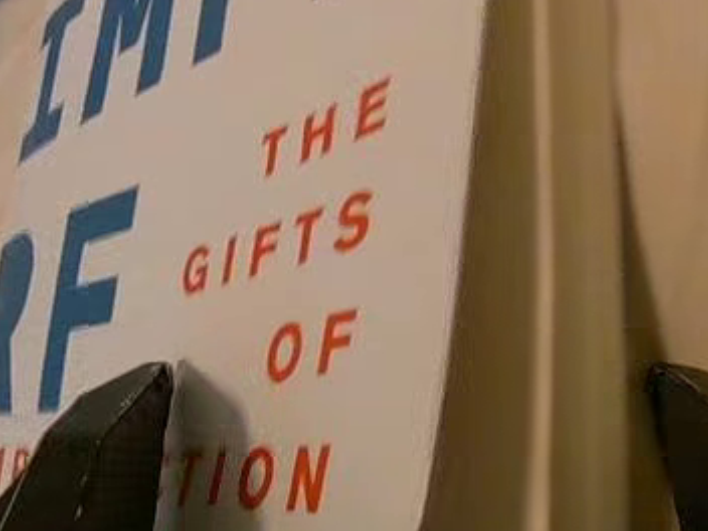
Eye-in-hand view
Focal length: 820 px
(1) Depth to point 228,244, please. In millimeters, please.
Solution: 120
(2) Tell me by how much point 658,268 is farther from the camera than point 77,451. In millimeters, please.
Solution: 27
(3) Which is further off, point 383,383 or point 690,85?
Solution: point 690,85
